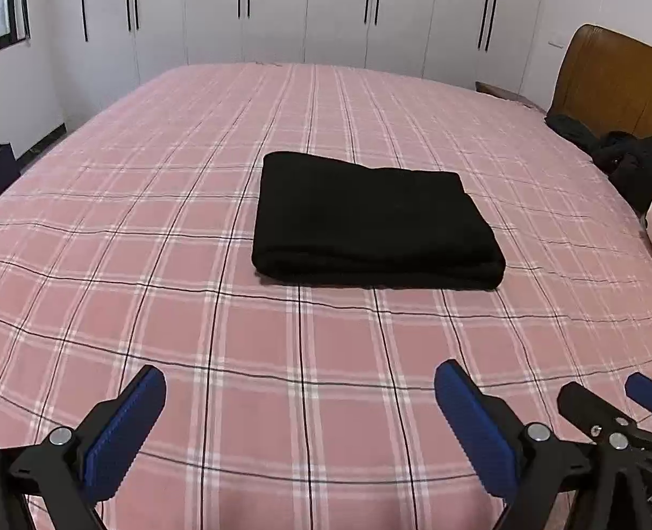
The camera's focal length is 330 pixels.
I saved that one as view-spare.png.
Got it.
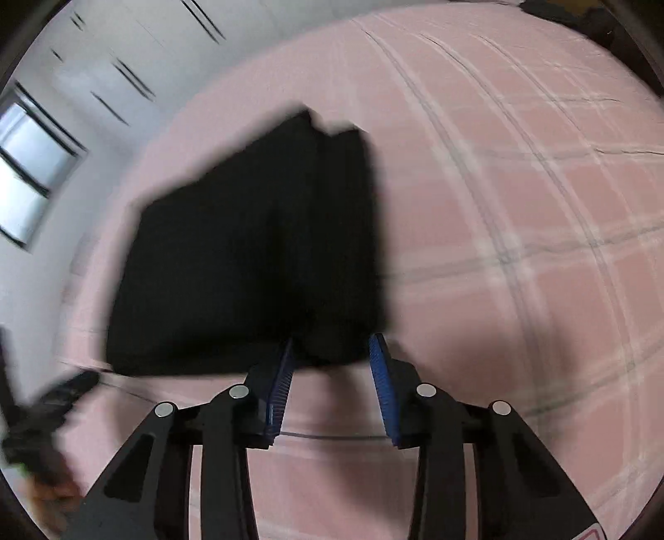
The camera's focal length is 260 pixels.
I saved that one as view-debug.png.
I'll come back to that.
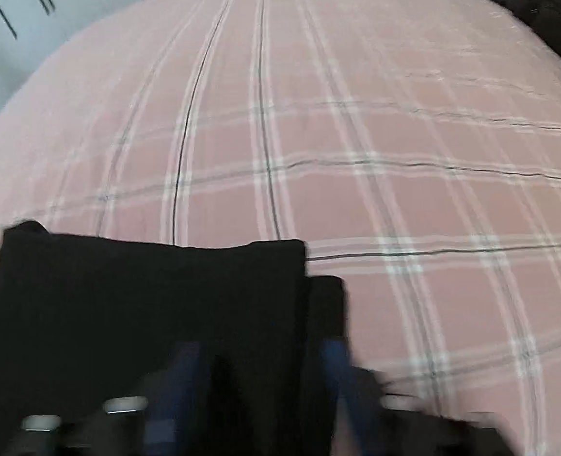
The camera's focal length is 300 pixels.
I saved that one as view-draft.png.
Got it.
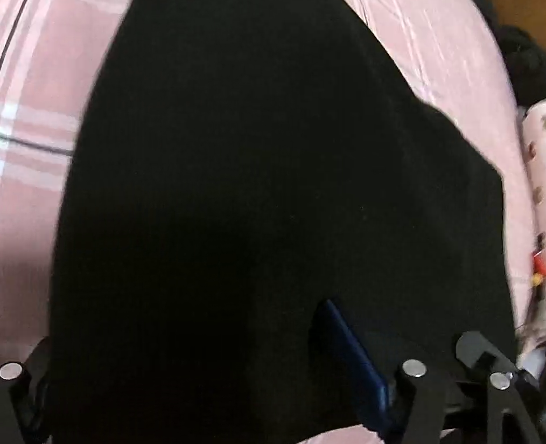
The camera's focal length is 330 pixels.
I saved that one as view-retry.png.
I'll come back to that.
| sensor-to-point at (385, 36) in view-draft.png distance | 41 cm. |
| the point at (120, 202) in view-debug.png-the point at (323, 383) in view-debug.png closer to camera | The point at (323, 383) in view-debug.png. |
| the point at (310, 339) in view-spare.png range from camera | 27 cm. |
